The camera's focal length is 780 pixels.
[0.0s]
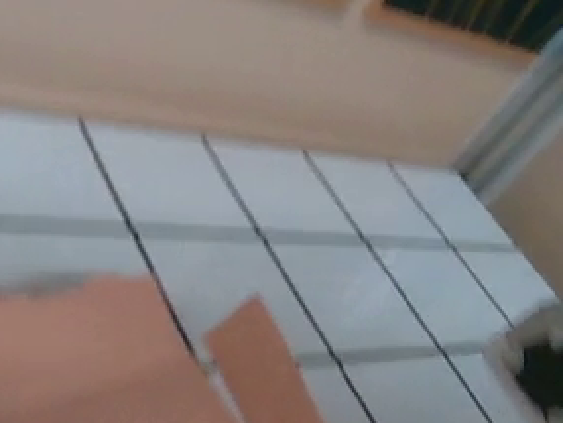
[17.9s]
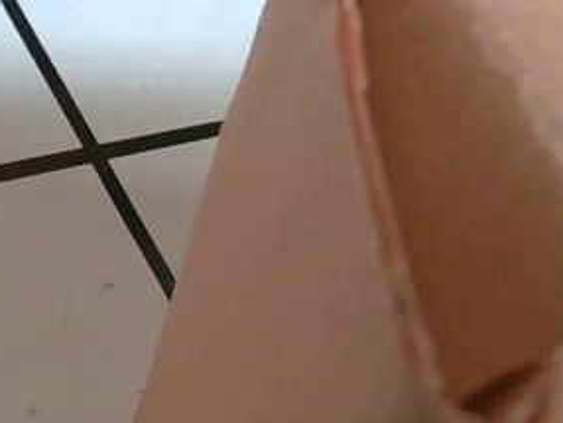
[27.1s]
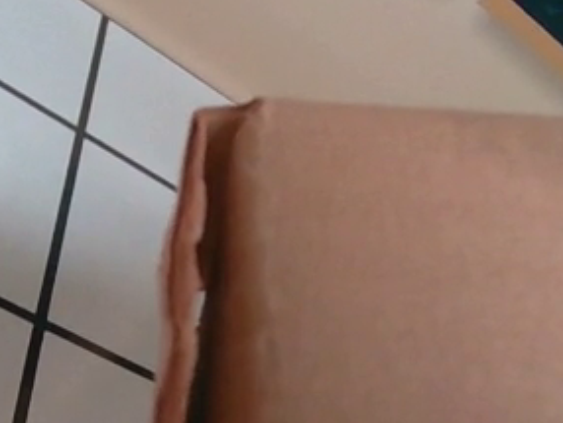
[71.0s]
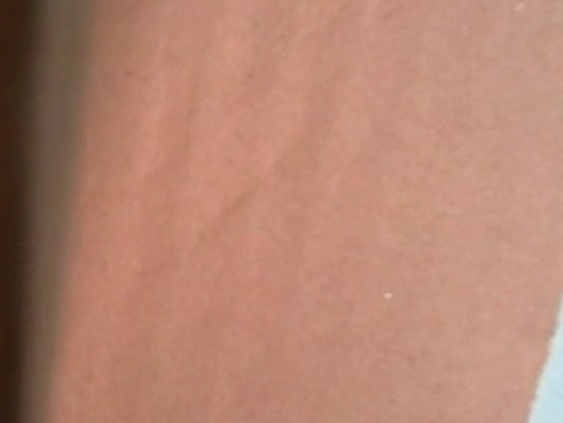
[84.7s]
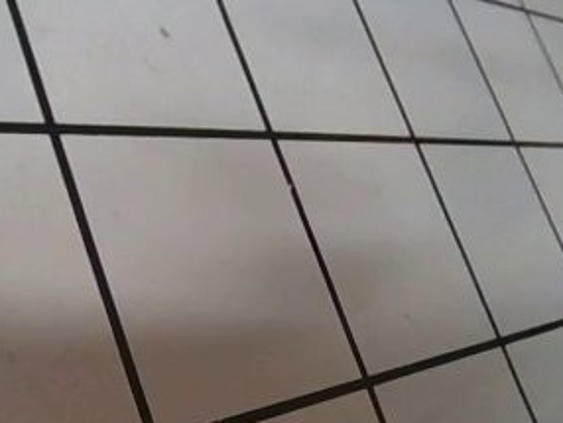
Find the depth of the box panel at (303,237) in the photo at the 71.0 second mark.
5.2 centimetres

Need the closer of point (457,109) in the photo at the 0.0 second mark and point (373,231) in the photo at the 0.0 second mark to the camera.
Point (373,231) in the photo at the 0.0 second mark

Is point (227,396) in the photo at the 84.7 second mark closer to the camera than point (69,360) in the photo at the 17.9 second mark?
No

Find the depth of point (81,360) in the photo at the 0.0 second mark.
30.2 centimetres

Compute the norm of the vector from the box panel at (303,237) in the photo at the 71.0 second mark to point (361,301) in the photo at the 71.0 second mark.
0.6 centimetres

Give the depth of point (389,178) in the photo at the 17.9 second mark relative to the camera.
4.8 centimetres

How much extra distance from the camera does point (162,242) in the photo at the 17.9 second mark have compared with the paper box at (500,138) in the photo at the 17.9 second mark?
11.2 centimetres

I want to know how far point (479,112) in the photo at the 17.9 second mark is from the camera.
4.5 centimetres

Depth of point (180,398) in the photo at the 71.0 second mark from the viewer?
5.2 centimetres

